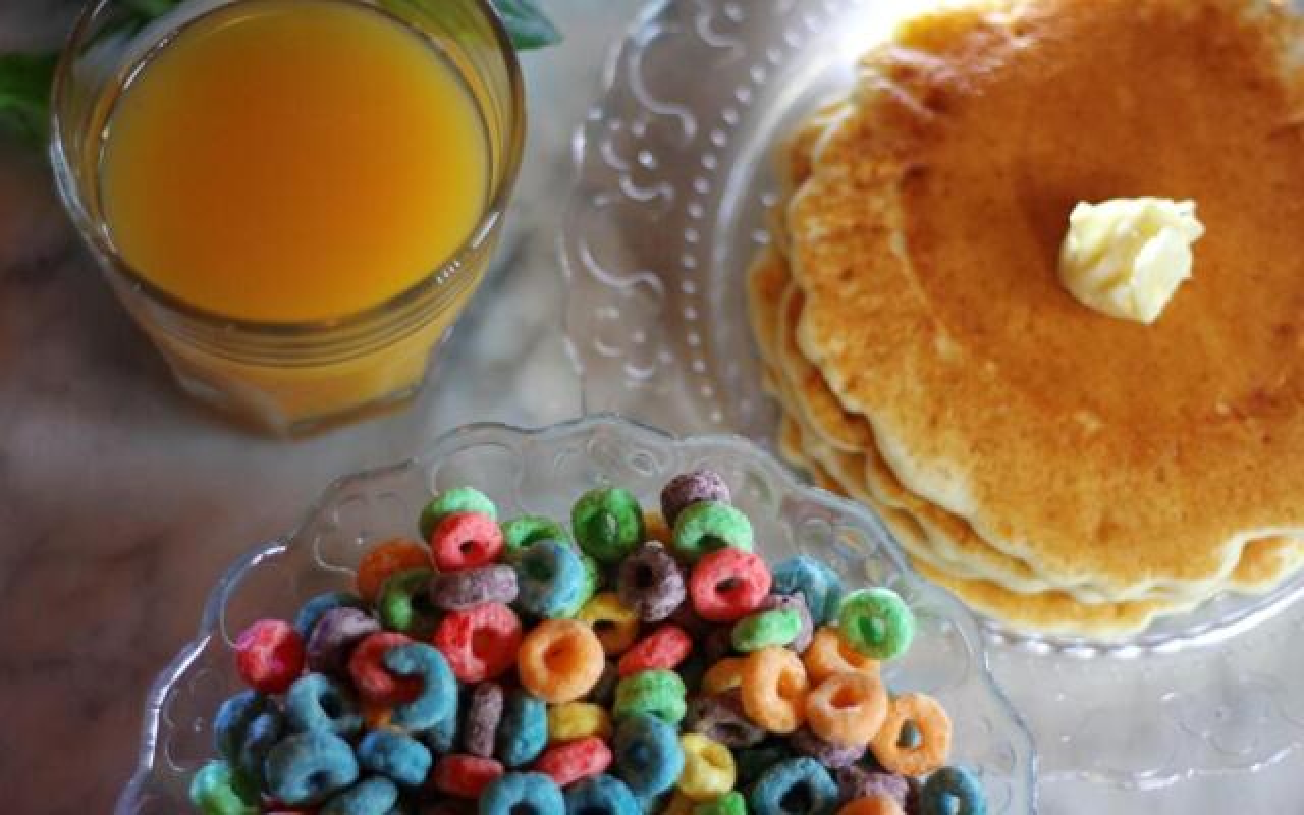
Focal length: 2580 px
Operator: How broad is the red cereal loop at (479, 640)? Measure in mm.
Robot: 13 millimeters
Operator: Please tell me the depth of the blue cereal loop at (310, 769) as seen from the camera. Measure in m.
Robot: 0.396 meters
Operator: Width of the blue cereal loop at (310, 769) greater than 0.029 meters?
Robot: no
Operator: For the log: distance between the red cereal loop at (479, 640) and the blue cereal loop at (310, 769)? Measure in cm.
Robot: 3.6 centimeters
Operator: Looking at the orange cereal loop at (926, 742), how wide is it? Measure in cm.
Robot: 1.4 centimeters
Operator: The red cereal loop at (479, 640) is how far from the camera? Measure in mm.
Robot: 416 millimeters
